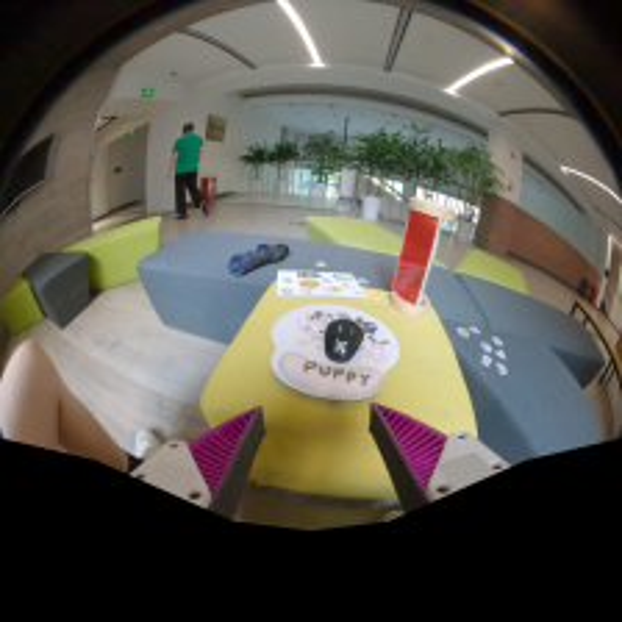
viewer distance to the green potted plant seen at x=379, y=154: 320.7 centimetres.
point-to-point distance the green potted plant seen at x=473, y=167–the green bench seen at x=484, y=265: 335.7 centimetres.
